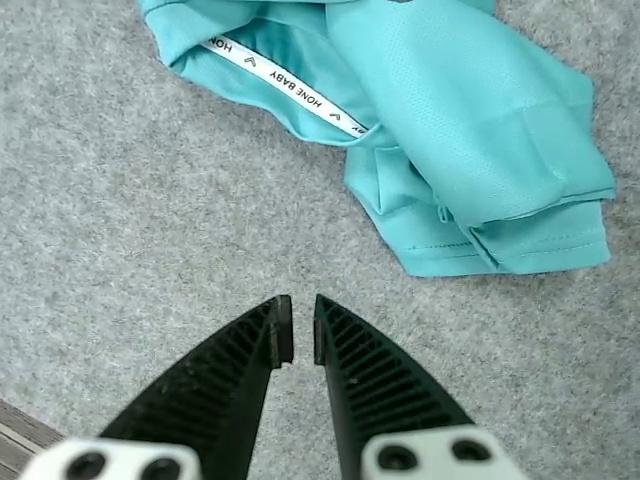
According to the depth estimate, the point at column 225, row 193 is 0.254 m from the camera.
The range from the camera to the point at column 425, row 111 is 0.182 m.
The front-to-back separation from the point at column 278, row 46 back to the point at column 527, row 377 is 0.038 m.
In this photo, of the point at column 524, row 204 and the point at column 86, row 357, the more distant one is the point at column 86, row 357.
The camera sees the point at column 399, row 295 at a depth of 0.259 m.
